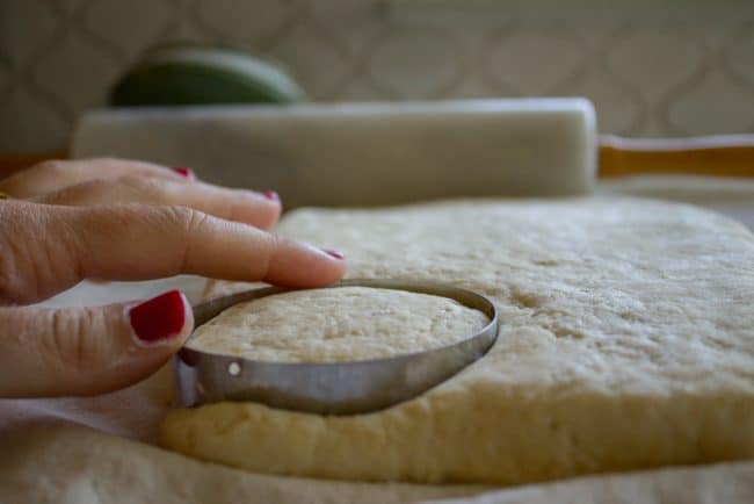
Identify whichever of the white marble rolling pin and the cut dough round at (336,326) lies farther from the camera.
the white marble rolling pin
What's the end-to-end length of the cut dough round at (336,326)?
77 millimetres
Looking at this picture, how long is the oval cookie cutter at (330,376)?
77 millimetres
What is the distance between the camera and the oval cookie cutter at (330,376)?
263 millimetres
